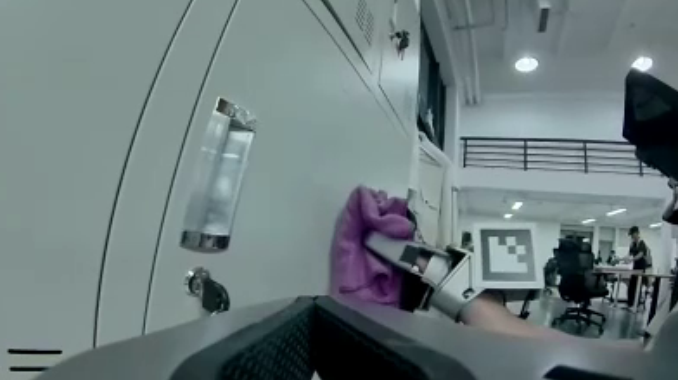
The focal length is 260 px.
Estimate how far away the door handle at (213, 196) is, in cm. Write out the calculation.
Physical size ≈ 10.9 cm
Edges: (201, 251), (235, 106)
Size in pixels = √((235 - 201)² + (251 - 106)²) = 149 px
Distance = focal length × physical size / size in pixels = 260 × 10.9 / 149 = 19.0 cm
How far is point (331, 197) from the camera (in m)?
0.322
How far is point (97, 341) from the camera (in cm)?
10.8
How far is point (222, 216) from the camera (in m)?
0.186
